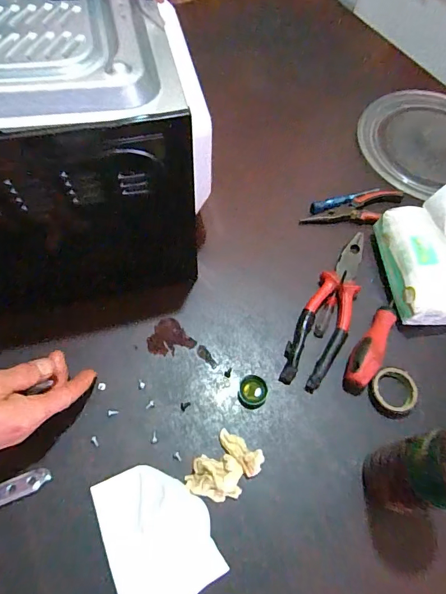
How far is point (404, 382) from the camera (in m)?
0.425
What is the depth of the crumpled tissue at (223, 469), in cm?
38.4
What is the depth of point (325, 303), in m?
0.460
